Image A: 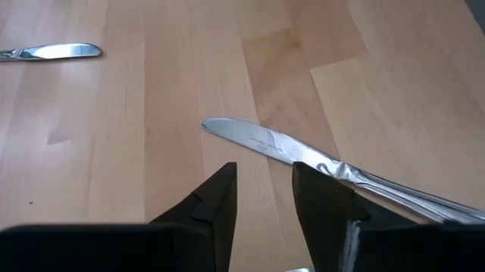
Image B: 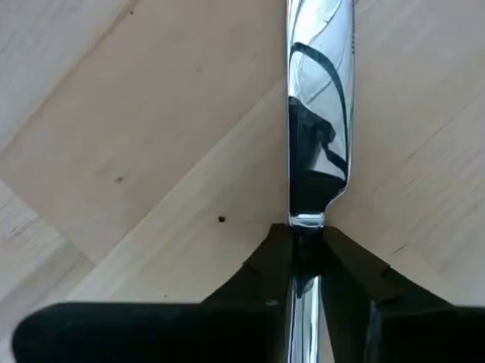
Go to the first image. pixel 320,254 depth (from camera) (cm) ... 8
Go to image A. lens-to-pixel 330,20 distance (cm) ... 21
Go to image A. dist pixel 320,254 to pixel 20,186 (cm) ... 24
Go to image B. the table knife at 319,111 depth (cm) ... 9
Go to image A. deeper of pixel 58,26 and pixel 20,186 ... pixel 58,26
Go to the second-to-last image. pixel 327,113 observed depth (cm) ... 17
